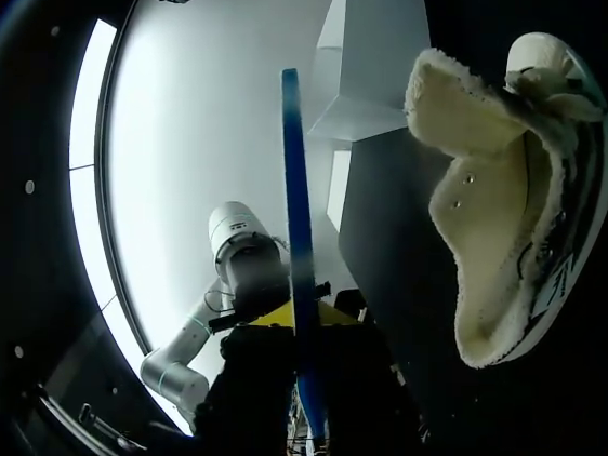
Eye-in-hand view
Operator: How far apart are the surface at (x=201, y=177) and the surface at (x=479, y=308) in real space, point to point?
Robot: about 5.5 ft
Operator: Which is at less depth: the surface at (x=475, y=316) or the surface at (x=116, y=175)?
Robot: the surface at (x=475, y=316)
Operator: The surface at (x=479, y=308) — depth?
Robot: about 0.4 ft
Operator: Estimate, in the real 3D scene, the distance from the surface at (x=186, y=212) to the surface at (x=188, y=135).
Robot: about 1.9 ft
